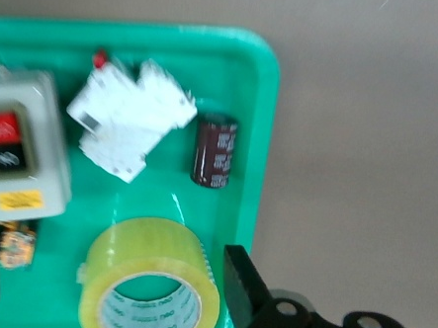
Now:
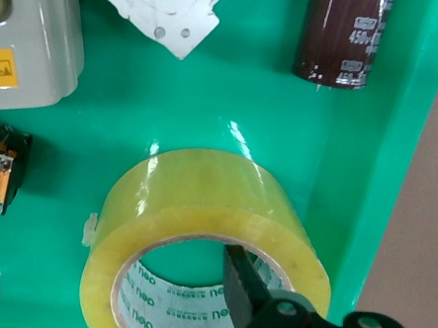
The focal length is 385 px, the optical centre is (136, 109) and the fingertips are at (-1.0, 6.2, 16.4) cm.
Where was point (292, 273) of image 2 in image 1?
[197, 288]
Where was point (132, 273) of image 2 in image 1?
[109, 297]
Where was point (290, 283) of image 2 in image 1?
[197, 294]
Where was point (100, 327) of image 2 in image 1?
out of view
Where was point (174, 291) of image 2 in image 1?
[136, 305]
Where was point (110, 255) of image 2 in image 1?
[95, 289]
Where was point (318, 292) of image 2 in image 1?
[213, 298]
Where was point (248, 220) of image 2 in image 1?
[171, 263]
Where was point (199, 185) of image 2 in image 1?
[143, 244]
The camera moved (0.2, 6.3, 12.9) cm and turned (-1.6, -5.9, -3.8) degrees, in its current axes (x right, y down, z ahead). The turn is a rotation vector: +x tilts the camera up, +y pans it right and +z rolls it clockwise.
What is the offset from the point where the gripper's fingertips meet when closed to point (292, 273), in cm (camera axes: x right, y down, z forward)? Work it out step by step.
Same point in image 1: (197, 288)
Lens distortion: small
Corrected for the turn = (197, 288) rotated by (1.6, 5.9, 3.8) degrees = (226, 284)
Shift in x = 226 - 292 = -66 px
Pixels from centre = 226 - 136 = 90 px
Depth = (focal length * move right - pixels from centre * move ahead) / shift = (385 * 0.2 - 90 * 12.9) / (-66) = (77 - 1161) / (-66) = -1084 / (-66) = 16.4 cm
Right of the camera = (x - centre x) * depth / focal length = (292 - 136) * 16.4 / 385 = 6.6 cm
Down from the camera = (y - centre y) * depth / focal length = (273 - 109) * 16.4 / 385 = 7.0 cm
From the fingertips = (right, down, depth) - fingertips = (6.6, 7.0, 16.4) - (-1.0, 6.2, 16.4) = (7.6, 0.8, 0.0) cm
Between the fingers? no
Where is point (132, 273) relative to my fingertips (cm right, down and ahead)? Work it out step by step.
Same point in image 1: (109, 297)
Lens distortion: small
Corrected for the turn = (109, 297) rotated by (1.6, 5.9, 3.8) degrees = (137, 282)
Shift in y = 282 - 273 = 9 px, too small to triangulate
Depth ≈ 21.4 cm
Right of the camera = (x - centre x) * depth / focal length = (132 - 136) * 21.4 / 385 = -0.2 cm
Down from the camera = (y - centre y) * depth / focal length = (273 - 109) * 21.4 / 385 = 9.1 cm
From the fingertips = (right, down, depth) - fingertips = (-0.2, 9.1, 21.4) - (-1.0, 6.2, 16.4) = (0.8, 2.9, 5.0) cm
Between the fingers? no
